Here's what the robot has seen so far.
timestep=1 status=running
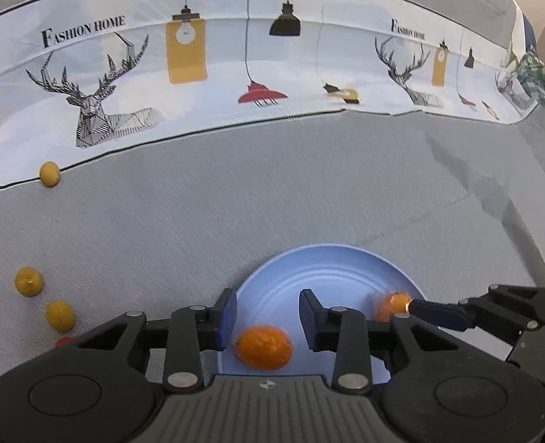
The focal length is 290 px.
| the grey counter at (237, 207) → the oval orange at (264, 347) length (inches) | 5.9 |
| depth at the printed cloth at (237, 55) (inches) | 16.3 |
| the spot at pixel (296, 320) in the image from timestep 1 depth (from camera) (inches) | 9.2 |
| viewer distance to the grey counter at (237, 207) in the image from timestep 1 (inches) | 11.6 |
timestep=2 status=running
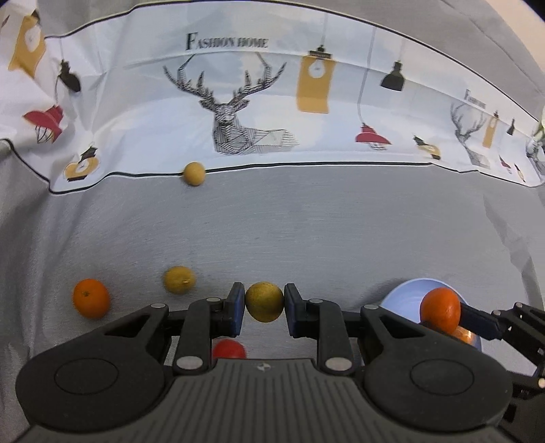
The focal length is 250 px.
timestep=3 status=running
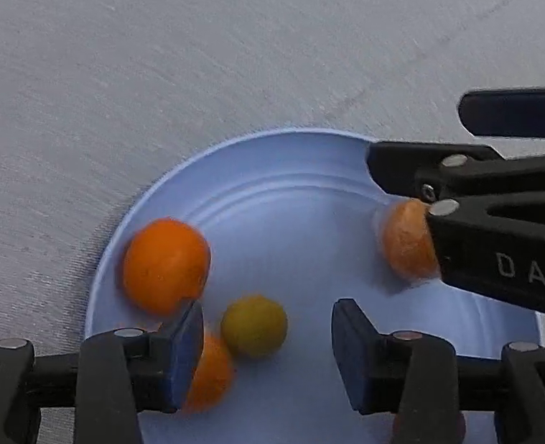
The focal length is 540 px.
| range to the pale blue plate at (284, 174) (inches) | 10.0 |
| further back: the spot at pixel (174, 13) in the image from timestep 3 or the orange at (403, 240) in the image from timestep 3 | spot at pixel (174, 13) in the image from timestep 3 |
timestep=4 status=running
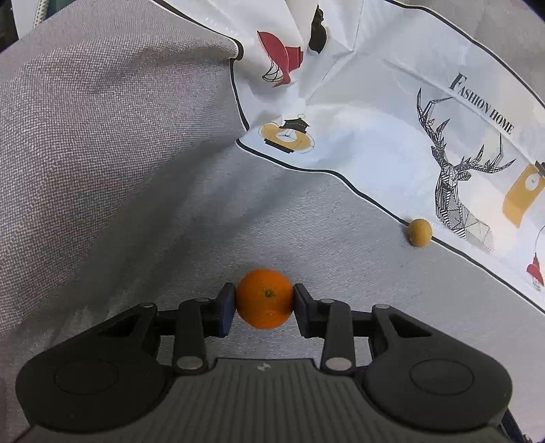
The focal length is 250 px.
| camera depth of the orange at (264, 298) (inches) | 5.3 |
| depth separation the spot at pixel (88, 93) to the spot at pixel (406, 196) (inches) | 7.0 |
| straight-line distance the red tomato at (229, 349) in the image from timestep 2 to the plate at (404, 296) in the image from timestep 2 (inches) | 7.8 |
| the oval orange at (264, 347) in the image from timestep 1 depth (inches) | 7.5 |
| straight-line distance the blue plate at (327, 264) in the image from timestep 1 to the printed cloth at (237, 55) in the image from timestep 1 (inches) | 14.3 |
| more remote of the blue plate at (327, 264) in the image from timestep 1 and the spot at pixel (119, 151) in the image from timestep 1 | spot at pixel (119, 151) in the image from timestep 1 |
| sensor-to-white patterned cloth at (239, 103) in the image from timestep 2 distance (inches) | 14.9 |
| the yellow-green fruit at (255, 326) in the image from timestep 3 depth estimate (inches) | 8.3 |
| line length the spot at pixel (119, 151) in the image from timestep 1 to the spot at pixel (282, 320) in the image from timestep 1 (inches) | 10.4 |
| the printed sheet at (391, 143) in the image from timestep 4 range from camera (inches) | 11.4 |
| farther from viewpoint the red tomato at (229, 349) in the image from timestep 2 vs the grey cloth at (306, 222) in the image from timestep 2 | grey cloth |
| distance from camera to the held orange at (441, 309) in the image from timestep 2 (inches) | 5.4 |
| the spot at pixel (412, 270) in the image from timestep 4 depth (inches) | 8.6 |
